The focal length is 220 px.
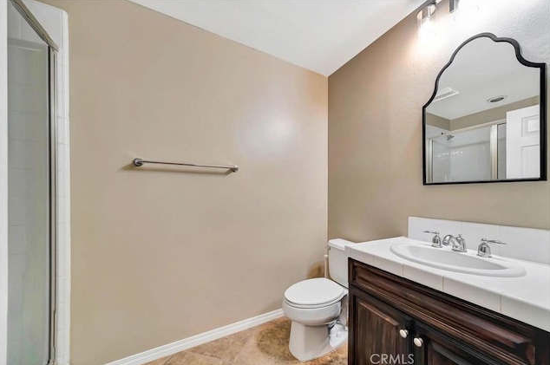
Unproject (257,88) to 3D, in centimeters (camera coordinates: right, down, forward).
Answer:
(-15, -78, 181)

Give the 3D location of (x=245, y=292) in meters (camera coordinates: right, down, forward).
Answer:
(-0.23, 0.89, 1.77)

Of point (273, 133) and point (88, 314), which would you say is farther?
point (273, 133)

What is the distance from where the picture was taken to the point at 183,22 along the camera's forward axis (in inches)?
60.5

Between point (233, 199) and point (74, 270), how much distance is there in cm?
102

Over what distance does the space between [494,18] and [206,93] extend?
1.69 metres

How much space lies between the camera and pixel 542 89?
0.93 metres

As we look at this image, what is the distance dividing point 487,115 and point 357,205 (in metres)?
0.98

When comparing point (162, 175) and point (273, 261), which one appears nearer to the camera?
point (162, 175)

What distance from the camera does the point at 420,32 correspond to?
137 cm

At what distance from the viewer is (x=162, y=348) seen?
4.81ft

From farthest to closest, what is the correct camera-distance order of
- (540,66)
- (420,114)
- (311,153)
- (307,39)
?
(311,153) → (307,39) → (420,114) → (540,66)

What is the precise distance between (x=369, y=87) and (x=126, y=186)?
1.90 m

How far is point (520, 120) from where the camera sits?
991 millimetres

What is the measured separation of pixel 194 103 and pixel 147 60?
372mm

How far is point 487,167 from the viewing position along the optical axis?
1.09 m

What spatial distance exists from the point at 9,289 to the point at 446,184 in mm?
2217

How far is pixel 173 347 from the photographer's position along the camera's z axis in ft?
4.91

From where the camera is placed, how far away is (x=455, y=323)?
2.47 ft

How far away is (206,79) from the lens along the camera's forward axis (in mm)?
1616

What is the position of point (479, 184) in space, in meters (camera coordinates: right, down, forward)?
(1.05, 0.01, 1.12)

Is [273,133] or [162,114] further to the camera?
[273,133]

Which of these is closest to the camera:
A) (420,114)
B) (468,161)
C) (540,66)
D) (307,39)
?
(540,66)
